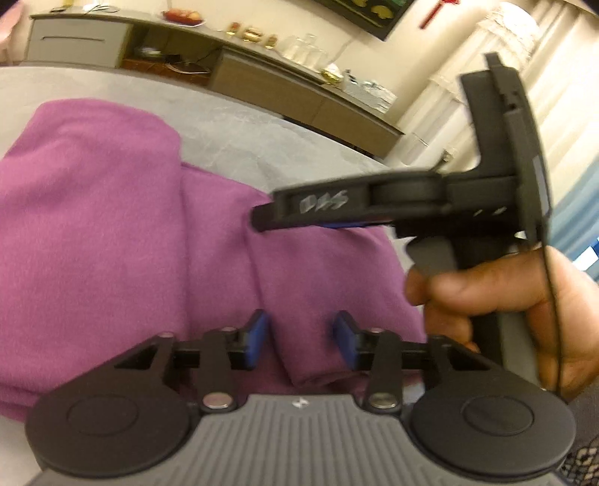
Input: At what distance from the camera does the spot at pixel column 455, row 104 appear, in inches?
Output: 53.2
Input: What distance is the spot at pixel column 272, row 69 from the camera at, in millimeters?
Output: 1106
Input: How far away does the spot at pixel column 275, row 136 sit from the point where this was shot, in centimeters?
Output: 37.0
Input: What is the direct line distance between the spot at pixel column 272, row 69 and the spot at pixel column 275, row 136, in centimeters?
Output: 101.3
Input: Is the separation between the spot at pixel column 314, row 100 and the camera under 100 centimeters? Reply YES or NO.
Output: NO.
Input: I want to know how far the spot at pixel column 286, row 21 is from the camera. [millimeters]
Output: 1162
